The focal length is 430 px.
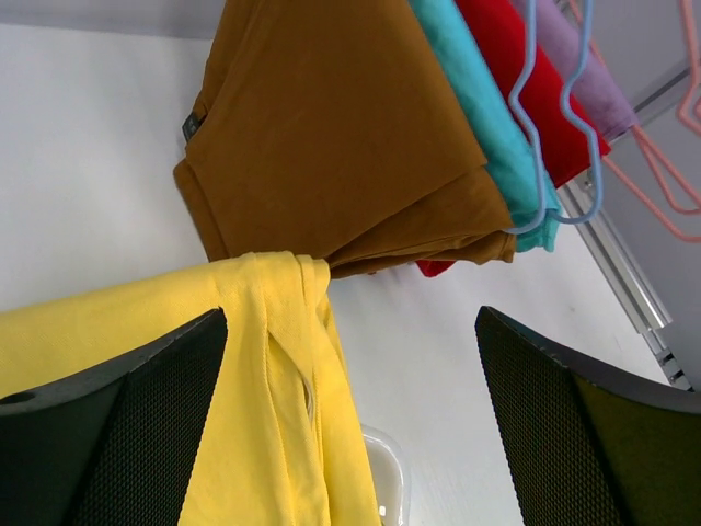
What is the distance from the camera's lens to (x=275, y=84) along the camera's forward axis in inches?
13.25

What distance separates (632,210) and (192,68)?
28.90 inches

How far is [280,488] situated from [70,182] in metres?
0.361

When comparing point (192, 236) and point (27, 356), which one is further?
point (192, 236)

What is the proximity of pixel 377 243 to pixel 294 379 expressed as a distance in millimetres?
118

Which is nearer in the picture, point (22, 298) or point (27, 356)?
point (27, 356)

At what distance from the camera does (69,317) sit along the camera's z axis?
9.44 inches

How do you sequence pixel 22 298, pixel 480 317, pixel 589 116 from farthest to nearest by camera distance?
pixel 22 298
pixel 589 116
pixel 480 317

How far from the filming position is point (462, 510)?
44.6cm

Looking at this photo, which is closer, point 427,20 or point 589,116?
point 427,20

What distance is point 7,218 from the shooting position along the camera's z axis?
1.269 feet

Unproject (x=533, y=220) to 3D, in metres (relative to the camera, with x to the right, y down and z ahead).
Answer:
(0.109, -0.028, 0.260)

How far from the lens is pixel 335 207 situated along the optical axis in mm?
334

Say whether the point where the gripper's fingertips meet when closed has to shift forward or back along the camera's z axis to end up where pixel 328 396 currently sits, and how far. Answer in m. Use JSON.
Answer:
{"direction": "forward", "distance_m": 0.128}

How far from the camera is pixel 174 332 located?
0.120m

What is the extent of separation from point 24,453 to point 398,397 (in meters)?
0.437

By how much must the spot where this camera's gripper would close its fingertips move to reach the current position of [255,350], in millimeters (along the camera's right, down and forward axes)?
(-59, 34, 113)

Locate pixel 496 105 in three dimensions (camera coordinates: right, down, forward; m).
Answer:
(0.092, -0.103, 0.274)

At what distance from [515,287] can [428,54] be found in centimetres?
42.8

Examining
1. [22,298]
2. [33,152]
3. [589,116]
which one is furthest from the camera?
[33,152]

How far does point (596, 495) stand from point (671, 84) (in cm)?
70.4

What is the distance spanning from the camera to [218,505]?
0.920ft

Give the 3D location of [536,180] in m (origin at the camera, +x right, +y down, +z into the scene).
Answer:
(0.113, -0.053, 0.264)

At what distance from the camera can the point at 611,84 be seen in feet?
1.039

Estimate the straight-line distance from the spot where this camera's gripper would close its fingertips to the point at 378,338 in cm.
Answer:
34.8

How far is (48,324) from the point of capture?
0.236 metres

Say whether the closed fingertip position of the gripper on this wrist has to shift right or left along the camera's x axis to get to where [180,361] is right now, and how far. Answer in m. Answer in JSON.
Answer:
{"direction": "left", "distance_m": 0.043}
